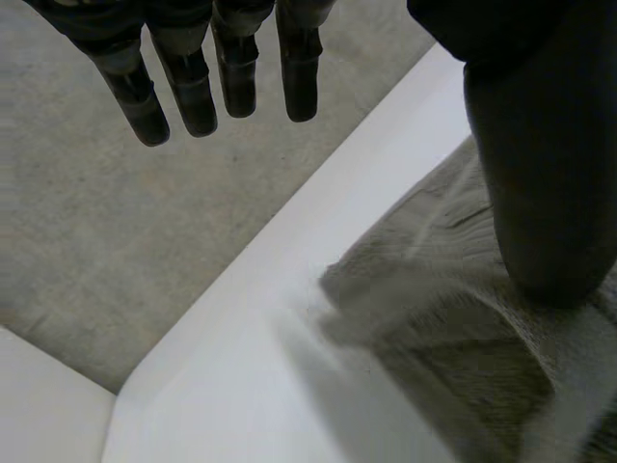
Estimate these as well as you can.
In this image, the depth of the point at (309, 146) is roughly 58 centimetres.
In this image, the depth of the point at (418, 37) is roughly 62 centimetres.
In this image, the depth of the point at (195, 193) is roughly 53 centimetres.
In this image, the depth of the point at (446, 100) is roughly 42 centimetres.
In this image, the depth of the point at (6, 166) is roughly 45 centimetres.
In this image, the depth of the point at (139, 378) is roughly 49 centimetres.
